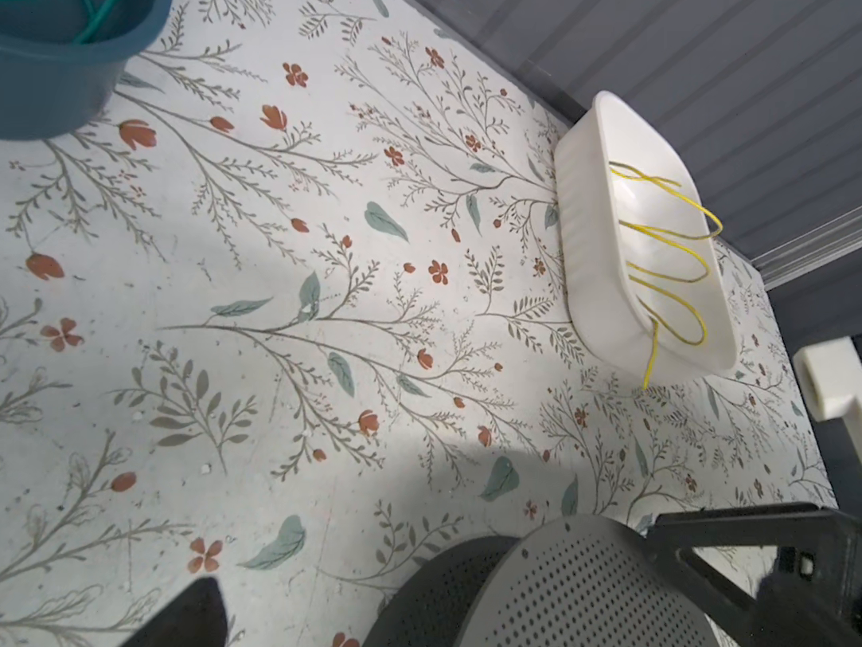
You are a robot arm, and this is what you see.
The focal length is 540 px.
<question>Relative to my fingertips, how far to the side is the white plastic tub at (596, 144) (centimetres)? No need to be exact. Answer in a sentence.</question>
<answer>Measured sideways from the fingers, the position of the white plastic tub at (596, 144) is 9 centimetres to the right.</answer>
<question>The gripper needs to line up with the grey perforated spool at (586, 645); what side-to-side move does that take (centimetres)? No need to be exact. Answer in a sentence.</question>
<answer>The sideways correction needed to align the end effector with the grey perforated spool at (586, 645) is 4 centimetres to the right.</answer>
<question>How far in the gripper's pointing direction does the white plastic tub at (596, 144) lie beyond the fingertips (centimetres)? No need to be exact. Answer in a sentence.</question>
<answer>The approach-axis offset between the TCP and the white plastic tub at (596, 144) is 38 centimetres.</answer>
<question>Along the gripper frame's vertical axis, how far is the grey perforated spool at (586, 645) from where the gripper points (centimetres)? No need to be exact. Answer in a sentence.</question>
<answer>For the arm to point straight at the grey perforated spool at (586, 645), its up/down shift in the gripper's own frame is 13 centimetres down.</answer>
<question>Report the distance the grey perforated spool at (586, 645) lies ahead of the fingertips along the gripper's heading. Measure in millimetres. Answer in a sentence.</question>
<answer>The along-axis distance from the fingertips to the grey perforated spool at (586, 645) works out to 75 millimetres.</answer>
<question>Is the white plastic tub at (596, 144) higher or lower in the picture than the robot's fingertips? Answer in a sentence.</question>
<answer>In the picture, the white plastic tub at (596, 144) appears higher than the robot's fingertips.</answer>
